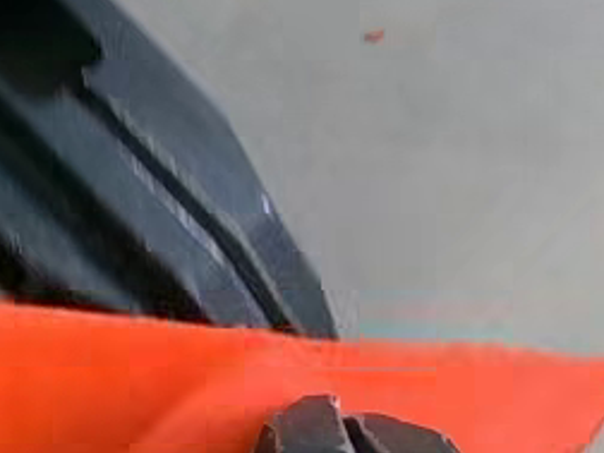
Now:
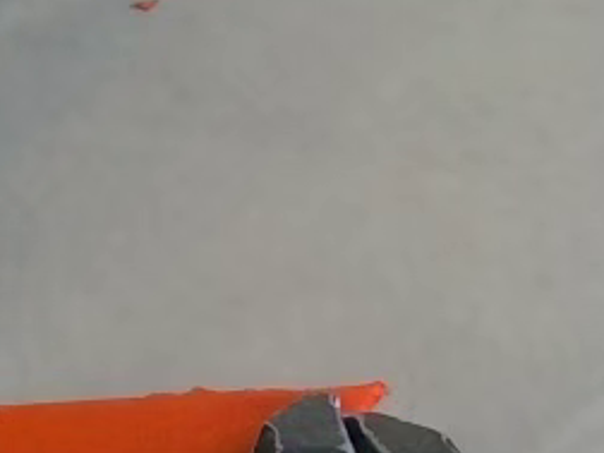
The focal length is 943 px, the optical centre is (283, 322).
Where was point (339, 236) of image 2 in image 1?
[592, 237]
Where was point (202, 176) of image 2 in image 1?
[462, 189]
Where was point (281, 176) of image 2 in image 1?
[533, 187]
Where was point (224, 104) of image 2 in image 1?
[473, 127]
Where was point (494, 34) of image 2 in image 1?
out of view
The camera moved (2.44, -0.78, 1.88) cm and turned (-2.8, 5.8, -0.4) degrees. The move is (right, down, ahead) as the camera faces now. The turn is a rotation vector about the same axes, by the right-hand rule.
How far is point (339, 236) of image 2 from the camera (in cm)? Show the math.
Same point in image 1: (592, 237)
Lens distortion: small
With the camera's turn undone = (592, 237) rotated by (2.8, -5.8, 0.4) degrees = (491, 195)
Disparity in x = 491 − 339 = 152 px
Pixels from centre = 491 − 283 = 208 px
Depth = (focal length × move right − pixels from centre × move ahead) ÷ disparity = (943 × 2.44 − 208 × 1.88) ÷ 152 = (2300.92 − 391.04) ÷ 152 = 1909.88 ÷ 152 = 12.6 cm
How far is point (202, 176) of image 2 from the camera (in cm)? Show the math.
Same point in image 1: (462, 189)
Lens distortion: small
With the camera's turn undone = (462, 189) rotated by (2.8, -5.8, 0.4) degrees = (367, 145)
Disparity in x = 367 − 202 = 165 px
Pixels from centre = 367 − 283 = 84 px
Depth = (focal length × move right − pixels from centre × move ahead) ÷ disparity = (943 × 2.44 − 84 × 1.88) ÷ 165 = (2300.92 − 157.92) ÷ 165 = 2143 ÷ 165 = 13.0 cm
